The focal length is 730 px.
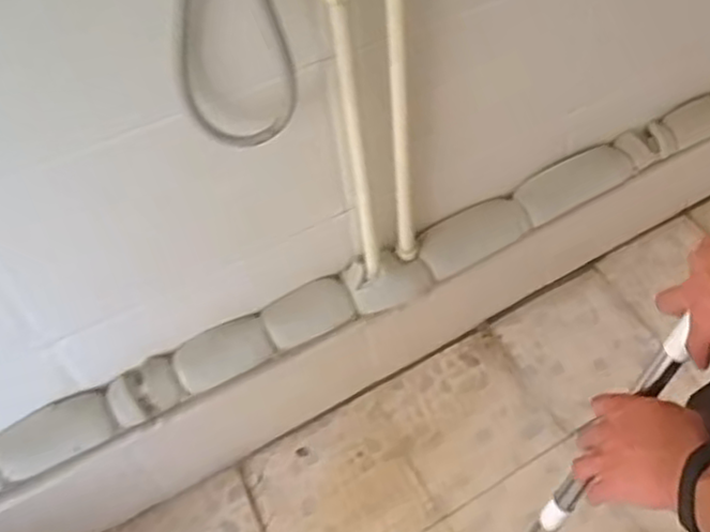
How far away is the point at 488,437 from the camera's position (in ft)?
4.87

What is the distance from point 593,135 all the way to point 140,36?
2.882ft

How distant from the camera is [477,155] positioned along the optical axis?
1.22m

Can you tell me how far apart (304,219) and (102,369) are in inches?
14.43

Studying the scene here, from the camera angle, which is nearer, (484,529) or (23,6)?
(23,6)

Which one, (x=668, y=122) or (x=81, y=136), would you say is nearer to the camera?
(x=81, y=136)

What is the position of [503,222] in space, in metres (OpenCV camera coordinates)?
(0.275, -0.083, 1.303)

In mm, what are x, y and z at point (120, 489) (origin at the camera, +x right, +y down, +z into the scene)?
(-416, 396, 1460)

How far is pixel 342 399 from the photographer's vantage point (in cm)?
159.6

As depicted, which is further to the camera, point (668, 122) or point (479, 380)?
point (479, 380)

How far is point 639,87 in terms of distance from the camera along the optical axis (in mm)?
1315

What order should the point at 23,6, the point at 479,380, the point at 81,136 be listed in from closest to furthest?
the point at 23,6
the point at 81,136
the point at 479,380

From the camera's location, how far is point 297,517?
4.789ft

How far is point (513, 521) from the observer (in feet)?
4.56

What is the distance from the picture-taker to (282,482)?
150.3cm

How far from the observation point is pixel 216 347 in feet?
3.95

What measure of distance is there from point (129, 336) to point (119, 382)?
84mm

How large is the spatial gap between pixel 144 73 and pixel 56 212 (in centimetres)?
21.6

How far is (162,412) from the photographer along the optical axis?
1.21 metres

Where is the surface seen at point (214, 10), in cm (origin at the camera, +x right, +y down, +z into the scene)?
(-15.3, -28.5, 79.8)

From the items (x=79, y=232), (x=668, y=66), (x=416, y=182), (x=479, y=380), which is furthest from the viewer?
(x=479, y=380)

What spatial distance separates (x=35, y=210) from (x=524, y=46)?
0.71 metres

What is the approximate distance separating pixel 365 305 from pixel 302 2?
0.56 m
